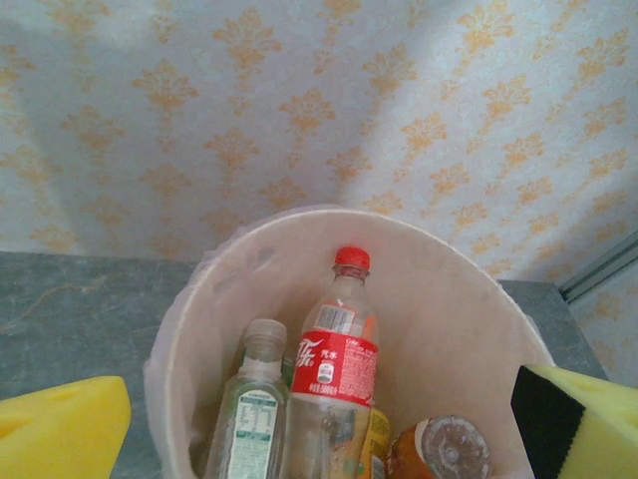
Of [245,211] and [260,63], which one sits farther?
[245,211]

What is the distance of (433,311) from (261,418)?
17.6cm

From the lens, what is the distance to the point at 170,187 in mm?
476

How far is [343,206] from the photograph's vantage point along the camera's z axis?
1.769 feet

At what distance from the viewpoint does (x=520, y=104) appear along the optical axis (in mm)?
440

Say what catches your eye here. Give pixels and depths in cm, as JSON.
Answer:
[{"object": "red-labelled bottle", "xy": [337, 353], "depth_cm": 28.0}, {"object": "bin", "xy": [450, 298], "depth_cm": 34.1}]

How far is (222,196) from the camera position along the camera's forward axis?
1.637 feet

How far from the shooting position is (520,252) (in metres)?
0.688

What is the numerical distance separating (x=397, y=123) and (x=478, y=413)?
0.994ft

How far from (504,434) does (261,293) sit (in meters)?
0.221

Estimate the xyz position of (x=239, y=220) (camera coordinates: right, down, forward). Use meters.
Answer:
(-0.102, -0.028, 0.537)

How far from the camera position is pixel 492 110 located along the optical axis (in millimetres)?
442

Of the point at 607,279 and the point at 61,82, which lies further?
the point at 607,279

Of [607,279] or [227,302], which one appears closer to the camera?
[227,302]

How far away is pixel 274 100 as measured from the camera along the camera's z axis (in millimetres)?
401

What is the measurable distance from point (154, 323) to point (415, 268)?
36.0cm

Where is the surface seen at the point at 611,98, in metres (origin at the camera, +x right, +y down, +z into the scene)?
(0.343, -0.164, 0.448)

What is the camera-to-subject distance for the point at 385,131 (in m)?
0.449
